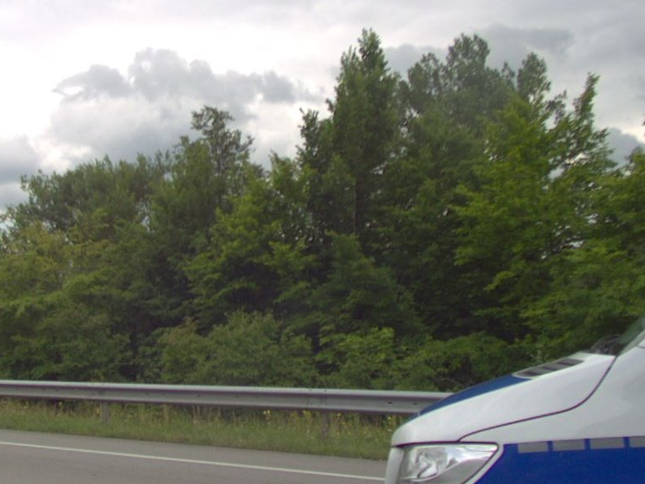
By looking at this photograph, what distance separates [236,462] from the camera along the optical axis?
9759 millimetres

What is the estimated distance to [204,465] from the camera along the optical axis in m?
9.46

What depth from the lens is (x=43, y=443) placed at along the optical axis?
37.5ft

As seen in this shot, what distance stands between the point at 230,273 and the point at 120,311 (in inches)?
202

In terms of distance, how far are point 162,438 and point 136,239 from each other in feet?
35.5

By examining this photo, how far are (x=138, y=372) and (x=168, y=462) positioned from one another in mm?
12571

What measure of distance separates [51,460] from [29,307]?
9911 mm

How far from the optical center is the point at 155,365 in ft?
64.1

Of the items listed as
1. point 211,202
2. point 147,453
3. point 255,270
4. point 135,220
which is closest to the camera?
point 147,453

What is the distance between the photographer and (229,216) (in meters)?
20.2

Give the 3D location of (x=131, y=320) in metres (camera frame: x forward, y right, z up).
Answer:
(20.84, -4.88, -1.92)

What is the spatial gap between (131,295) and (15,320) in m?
3.08

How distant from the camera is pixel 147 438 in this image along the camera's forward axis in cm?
1178

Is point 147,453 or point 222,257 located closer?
point 147,453

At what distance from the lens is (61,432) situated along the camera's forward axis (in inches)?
496

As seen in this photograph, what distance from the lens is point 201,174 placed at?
22110 mm

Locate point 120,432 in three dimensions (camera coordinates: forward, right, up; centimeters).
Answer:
(1258, -315, -290)

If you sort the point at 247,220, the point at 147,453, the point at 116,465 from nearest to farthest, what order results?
the point at 116,465 → the point at 147,453 → the point at 247,220

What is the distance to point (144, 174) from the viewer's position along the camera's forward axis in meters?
76.9

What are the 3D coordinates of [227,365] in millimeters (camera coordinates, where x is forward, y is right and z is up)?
(15839, -1806, -2291)

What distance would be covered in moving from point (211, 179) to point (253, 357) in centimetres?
705

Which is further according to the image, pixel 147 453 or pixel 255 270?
pixel 255 270

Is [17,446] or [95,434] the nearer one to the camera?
[17,446]
